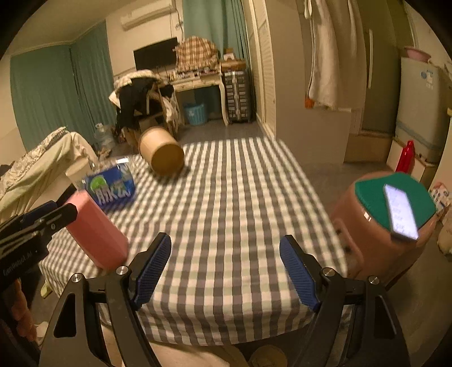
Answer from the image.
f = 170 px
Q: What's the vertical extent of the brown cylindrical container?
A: It's 80 millimeters tall.
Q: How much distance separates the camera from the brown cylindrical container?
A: It's 308 millimeters away.
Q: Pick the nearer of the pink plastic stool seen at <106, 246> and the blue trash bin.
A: Should be the pink plastic stool.
